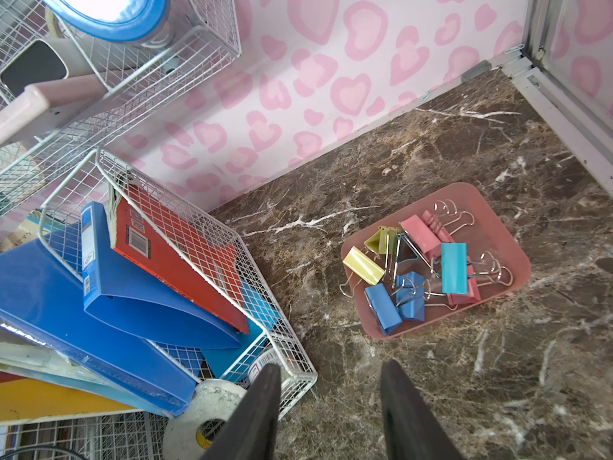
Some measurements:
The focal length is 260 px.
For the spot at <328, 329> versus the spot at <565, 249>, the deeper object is the spot at <328, 329>.
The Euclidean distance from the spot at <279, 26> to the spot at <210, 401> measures 46.9cm.
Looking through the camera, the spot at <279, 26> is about 37.5cm away.
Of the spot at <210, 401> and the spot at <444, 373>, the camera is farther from the spot at <210, 401>.
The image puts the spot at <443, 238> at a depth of 30.0cm.
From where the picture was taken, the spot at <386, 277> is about 32.8cm away.
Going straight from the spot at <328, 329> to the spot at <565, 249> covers 28.9cm.
